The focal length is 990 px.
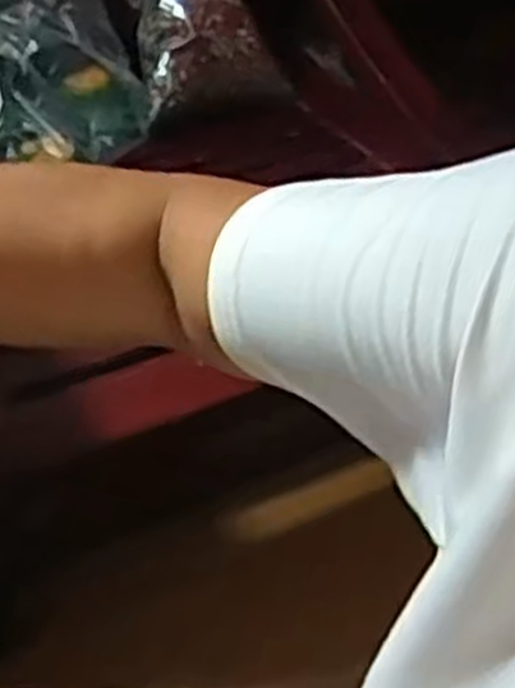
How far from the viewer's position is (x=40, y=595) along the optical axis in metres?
0.964

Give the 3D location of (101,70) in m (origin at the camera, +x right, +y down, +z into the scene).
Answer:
(-0.156, -0.273, 1.008)

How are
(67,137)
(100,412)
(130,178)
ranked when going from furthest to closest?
1. (67,137)
2. (100,412)
3. (130,178)

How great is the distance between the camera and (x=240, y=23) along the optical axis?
101.3 cm

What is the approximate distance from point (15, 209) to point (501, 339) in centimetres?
22.2

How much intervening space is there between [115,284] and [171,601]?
65.4cm

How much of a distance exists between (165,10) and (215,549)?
0.544 meters

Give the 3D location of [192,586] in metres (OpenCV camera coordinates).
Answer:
(-0.067, 0.248, 1.012)

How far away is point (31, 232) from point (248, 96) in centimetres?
63.9

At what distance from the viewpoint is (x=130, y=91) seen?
100.2 cm

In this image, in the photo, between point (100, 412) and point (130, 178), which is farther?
point (100, 412)

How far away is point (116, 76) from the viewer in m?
1.000

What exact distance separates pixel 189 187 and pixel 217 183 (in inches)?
0.48

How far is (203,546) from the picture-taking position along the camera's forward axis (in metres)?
1.011

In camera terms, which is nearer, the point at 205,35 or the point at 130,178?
the point at 130,178

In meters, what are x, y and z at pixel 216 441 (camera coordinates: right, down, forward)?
(-0.033, 0.080, 0.806)

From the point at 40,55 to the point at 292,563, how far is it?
55.7 cm

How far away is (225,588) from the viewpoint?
3.346 feet

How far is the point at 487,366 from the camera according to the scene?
0.279 metres

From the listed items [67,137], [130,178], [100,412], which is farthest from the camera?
[67,137]

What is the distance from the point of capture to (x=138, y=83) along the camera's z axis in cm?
100.1

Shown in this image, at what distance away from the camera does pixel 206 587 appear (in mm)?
1014
